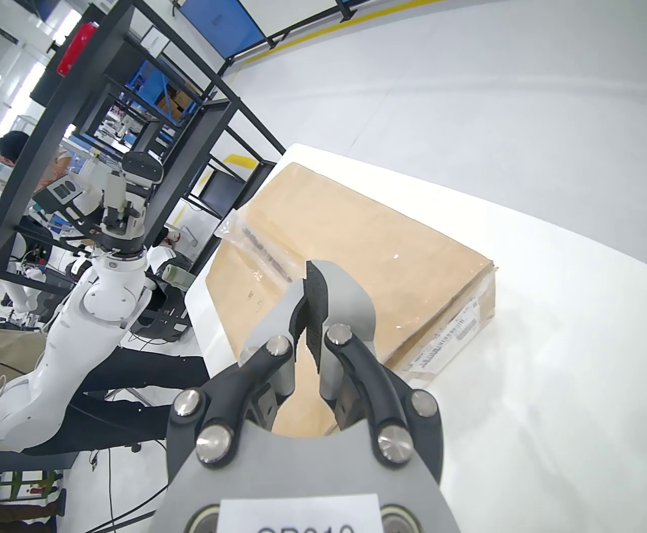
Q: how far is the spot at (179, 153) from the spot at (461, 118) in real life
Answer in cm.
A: 127.6 centimeters.
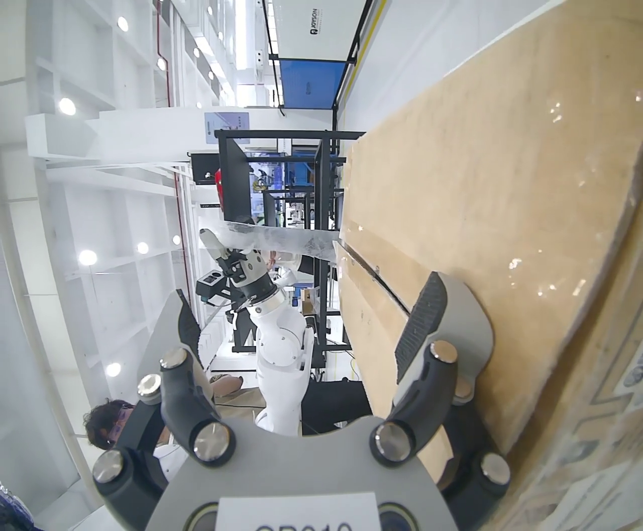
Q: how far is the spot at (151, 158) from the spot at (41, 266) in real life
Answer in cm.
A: 199.6 centimeters.
